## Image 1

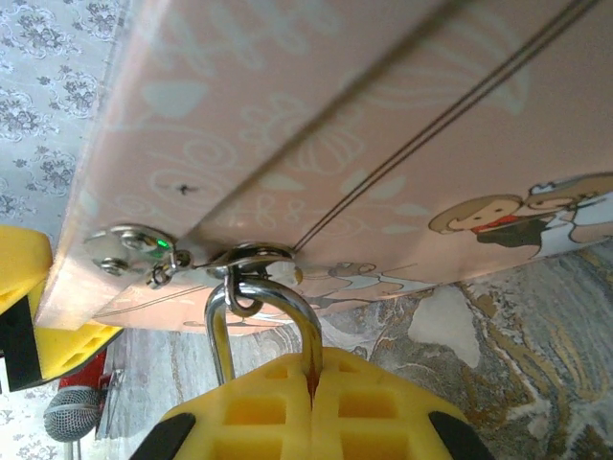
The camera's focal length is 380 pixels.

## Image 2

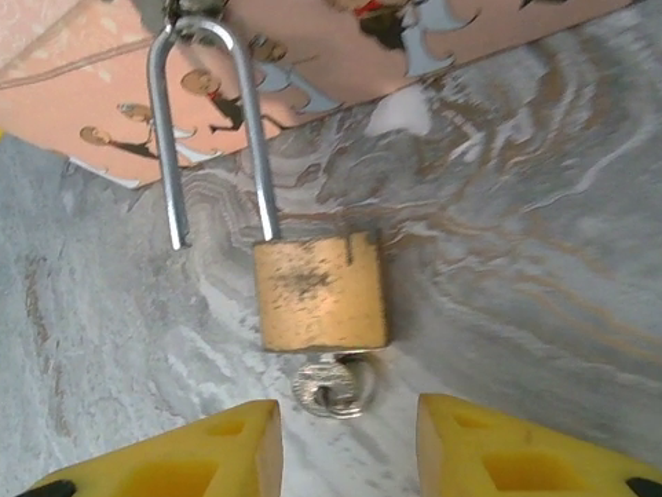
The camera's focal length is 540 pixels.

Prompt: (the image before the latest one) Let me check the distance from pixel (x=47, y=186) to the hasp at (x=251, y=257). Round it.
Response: 22in

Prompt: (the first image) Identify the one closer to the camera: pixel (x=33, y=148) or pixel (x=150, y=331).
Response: pixel (x=150, y=331)

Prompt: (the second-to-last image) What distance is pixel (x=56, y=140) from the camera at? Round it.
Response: 20in

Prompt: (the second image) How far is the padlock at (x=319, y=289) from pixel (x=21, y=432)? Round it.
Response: 7in

